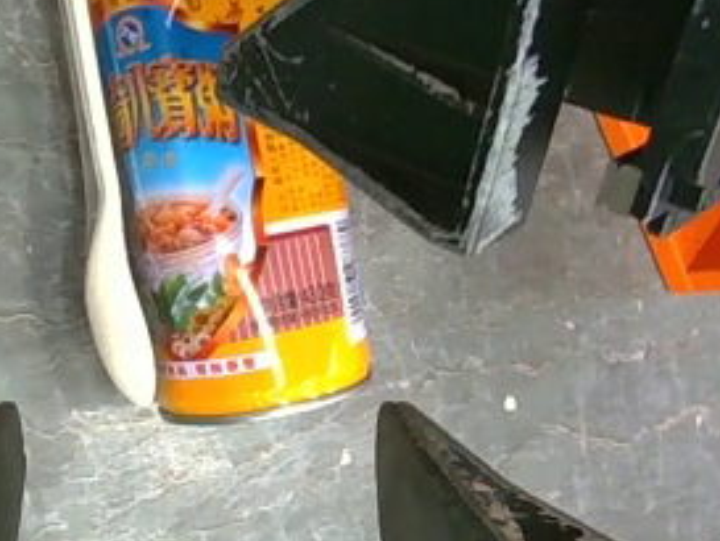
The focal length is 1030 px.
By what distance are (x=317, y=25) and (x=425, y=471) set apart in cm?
11.1

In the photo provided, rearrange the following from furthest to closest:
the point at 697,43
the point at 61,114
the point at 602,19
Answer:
the point at 61,114, the point at 602,19, the point at 697,43

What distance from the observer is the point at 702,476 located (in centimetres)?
55.6

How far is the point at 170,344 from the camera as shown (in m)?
0.28

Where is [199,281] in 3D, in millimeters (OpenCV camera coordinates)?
(-43, 3, 270)

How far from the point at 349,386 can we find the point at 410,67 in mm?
118

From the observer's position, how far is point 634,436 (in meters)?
0.51

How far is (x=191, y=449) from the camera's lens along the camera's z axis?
326 millimetres

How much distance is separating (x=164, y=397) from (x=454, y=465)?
175 mm

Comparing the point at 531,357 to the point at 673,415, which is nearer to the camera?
the point at 531,357

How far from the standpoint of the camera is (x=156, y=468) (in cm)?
31.6

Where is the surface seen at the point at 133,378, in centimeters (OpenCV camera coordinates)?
(-6.3, 3.0, 27.8)

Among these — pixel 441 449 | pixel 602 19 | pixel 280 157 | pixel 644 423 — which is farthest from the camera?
pixel 644 423

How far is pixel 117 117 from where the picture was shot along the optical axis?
27.5cm

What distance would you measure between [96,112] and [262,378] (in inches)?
3.35

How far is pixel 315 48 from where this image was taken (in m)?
0.20

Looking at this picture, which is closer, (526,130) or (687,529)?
(526,130)

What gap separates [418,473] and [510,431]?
1.090ft

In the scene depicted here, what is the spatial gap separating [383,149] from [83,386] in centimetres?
14.3

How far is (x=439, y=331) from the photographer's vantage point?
16.33 inches

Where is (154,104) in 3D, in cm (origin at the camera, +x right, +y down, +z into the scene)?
(-5.4, -4.4, 26.7)

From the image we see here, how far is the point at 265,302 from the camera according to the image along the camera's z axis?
0.896 feet

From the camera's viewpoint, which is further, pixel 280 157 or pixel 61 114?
pixel 61 114
